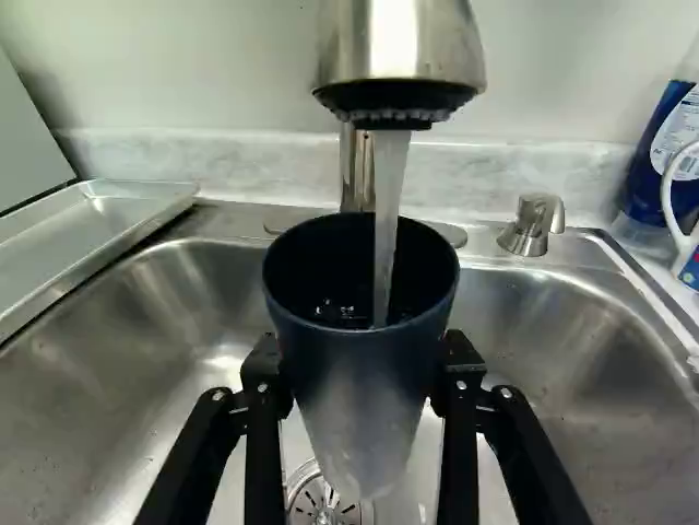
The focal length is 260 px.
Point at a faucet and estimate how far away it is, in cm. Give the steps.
Pixel: (522, 237)
Opposite edges: (520, 253), (552, 195)
Apparent span = √((552 − 520)² + (253 − 195)²) = 66 px
Physical span ≈ 7.0 cm
Distance = focal length × physical span ÷ apparent span = 260 × 7.0 ÷ 66 = 27.6 cm
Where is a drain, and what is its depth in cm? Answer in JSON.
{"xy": [317, 503], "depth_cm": 28.6}
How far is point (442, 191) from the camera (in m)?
0.37
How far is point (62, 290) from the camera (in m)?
0.24
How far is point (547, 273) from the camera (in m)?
0.28
